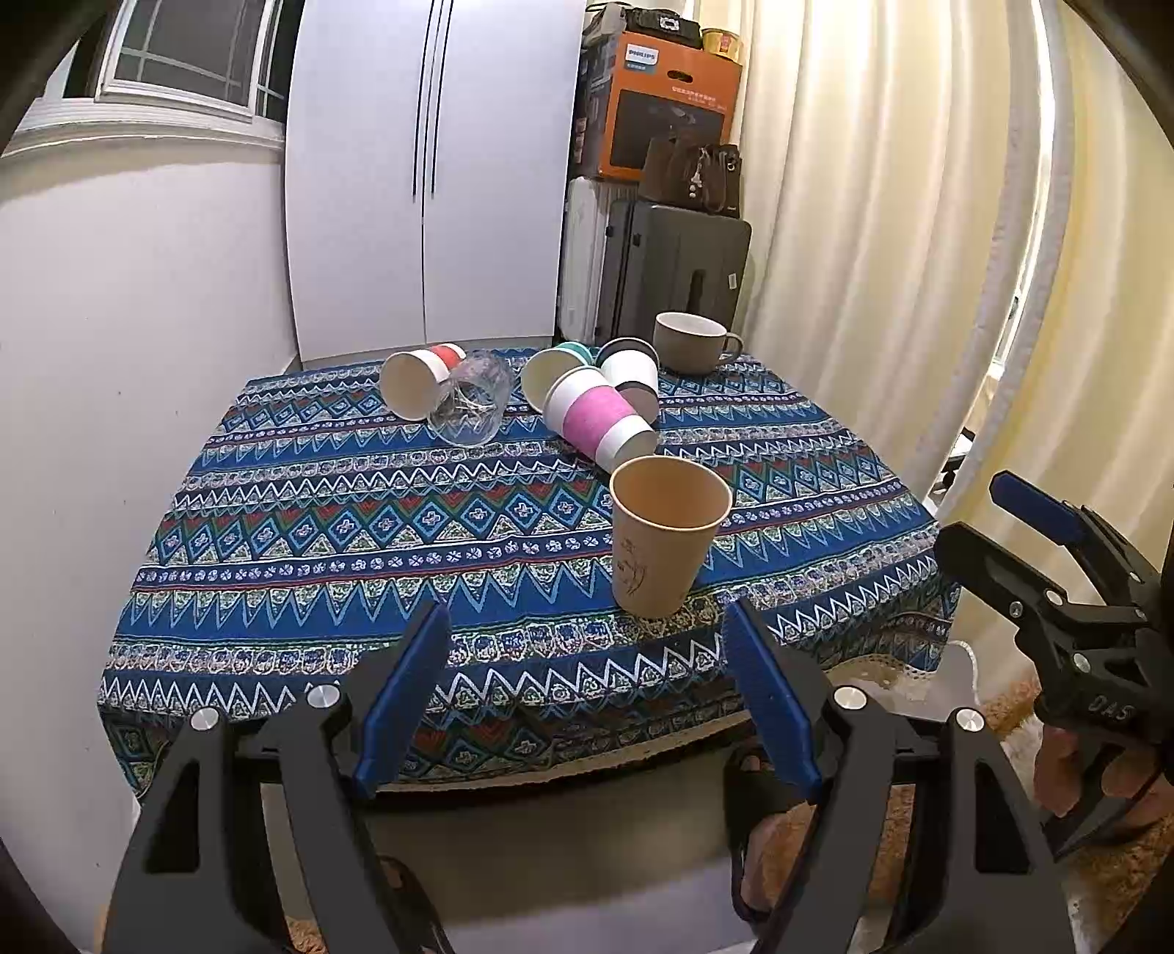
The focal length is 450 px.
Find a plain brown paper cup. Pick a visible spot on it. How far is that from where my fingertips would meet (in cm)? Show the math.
Where the fingertips would meet: pixel (589, 610), depth ≈ 13.1 cm
Plain brown paper cup: pixel (670, 505), depth ≈ 28.8 cm
Ahead = object depth - fingertip depth = 28.8 - 13.1 = 15.7 cm
Right of the fingertips ≈ 5.1 cm
Down from the fingertips ≈ -2.6 cm
Total distance = √(ahead² + right² + down²) = √(15.7² + 5.1² + (-2.6)²) = 16.7 cm
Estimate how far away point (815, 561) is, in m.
0.341
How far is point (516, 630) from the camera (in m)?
0.270
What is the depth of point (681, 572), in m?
0.255
